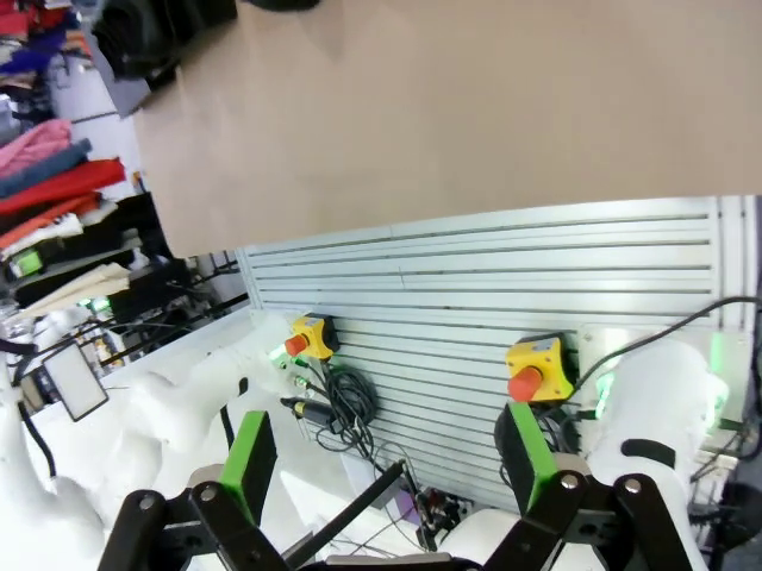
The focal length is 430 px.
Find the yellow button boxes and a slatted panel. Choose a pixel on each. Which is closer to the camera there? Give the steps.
Yellow button boxes: pixel (538, 358), depth ~ 53.8 cm
Slatted panel: pixel (478, 275), depth ~ 62.4 cm
Compare the depths: 53.8 < 62.4
Answer: yellow button boxes
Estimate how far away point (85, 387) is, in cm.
90.2
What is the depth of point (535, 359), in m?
0.54
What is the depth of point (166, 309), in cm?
327.5
